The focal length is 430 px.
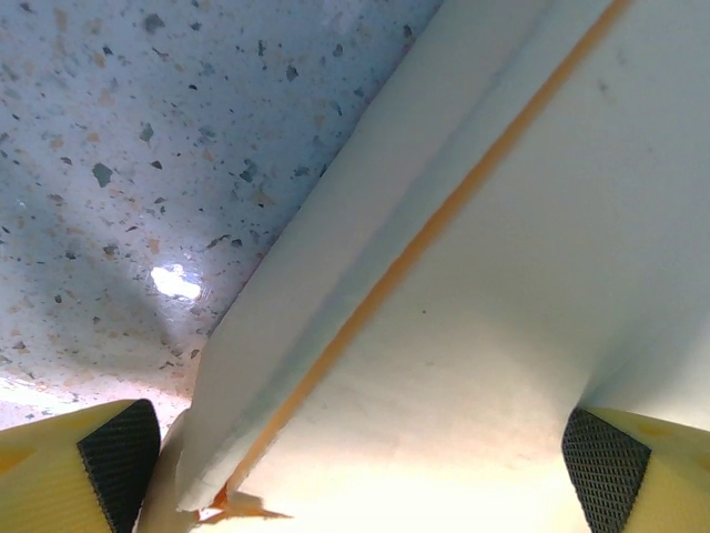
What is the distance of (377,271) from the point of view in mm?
64

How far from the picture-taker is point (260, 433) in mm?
68

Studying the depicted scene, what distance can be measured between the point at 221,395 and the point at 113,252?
0.039m

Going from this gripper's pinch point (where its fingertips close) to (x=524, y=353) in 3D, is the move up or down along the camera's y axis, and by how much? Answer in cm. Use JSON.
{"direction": "up", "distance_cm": 2.0}

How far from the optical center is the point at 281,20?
0.076 m

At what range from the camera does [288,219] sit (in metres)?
0.094

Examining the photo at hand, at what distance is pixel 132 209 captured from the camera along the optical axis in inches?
3.37

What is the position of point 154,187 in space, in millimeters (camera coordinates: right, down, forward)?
(-39, -15, 85)

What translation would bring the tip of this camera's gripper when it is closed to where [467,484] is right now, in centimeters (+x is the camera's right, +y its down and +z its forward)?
(2.4, 1.4, 0.2)

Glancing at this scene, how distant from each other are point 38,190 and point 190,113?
0.032 m

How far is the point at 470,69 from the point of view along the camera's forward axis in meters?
0.063

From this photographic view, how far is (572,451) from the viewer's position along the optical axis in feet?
0.295

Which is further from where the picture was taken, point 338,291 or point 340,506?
point 340,506

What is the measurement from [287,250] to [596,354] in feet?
0.200

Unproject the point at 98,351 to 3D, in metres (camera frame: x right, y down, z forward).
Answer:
(-0.059, 0.020, 0.099)

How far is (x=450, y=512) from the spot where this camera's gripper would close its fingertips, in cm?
3.1

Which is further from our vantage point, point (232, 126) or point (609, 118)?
point (232, 126)

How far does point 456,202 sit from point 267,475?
5.4cm

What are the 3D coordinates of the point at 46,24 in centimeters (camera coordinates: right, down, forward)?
(-5.0, -3.9, 6.9)

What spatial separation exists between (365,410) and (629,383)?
5.4 cm

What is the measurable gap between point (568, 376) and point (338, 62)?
72mm

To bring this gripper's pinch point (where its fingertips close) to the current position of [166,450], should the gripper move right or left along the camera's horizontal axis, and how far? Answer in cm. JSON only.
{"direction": "left", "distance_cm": 4.1}

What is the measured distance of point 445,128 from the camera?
6.1 cm

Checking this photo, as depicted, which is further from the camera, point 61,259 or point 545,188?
point 61,259

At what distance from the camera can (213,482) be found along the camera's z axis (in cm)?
6.9
